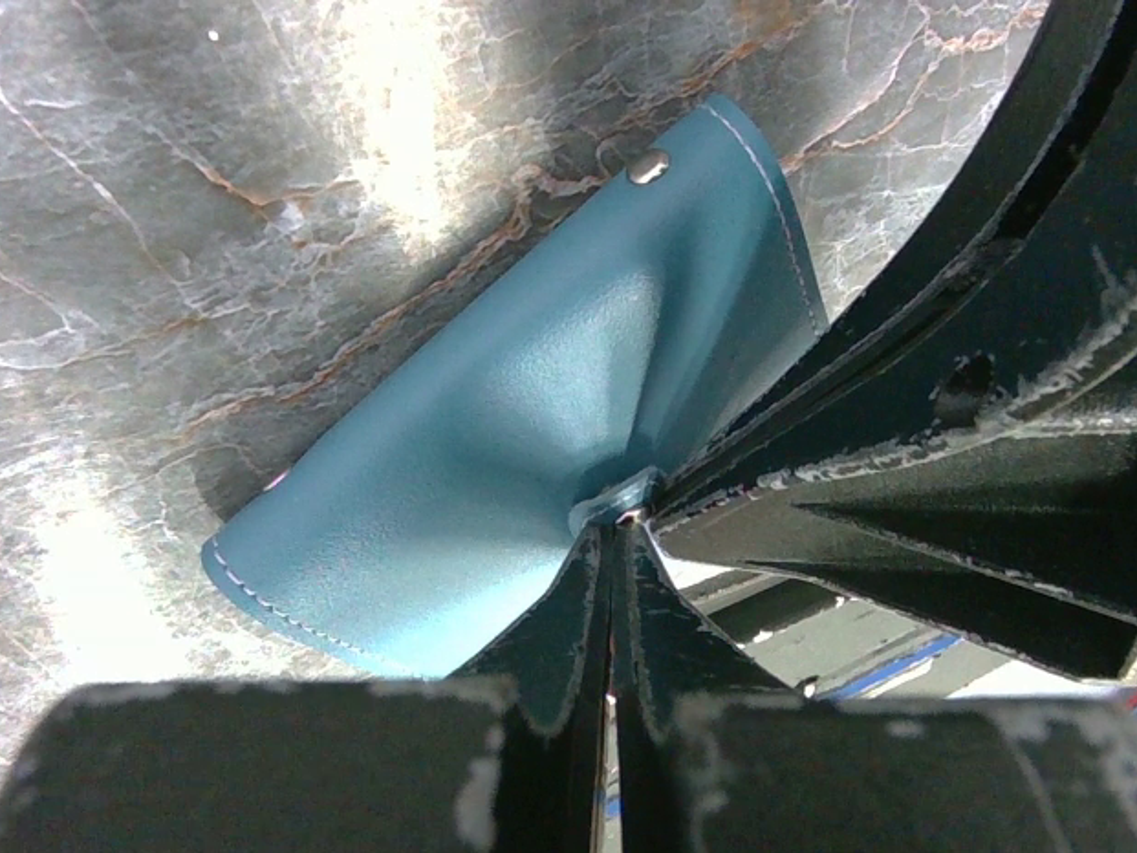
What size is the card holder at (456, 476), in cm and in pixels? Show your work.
True size ≈ 10.4 cm
Edge pixels: (299, 639), (789, 193)
Size in pixels = √((789 - 299)² + (639 - 193)²) = 663 px
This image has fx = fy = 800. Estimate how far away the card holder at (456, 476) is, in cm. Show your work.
Depth = focal length · true size / size in pixels = 800 · 10.4 / 663 = 12.5 cm
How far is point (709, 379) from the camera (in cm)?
13.8
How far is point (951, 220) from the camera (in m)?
0.099
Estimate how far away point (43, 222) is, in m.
0.092
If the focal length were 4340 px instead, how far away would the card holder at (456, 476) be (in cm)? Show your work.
Depth = focal length · true size / size in pixels = 4340 · 10.4 / 663 = 68.1 cm
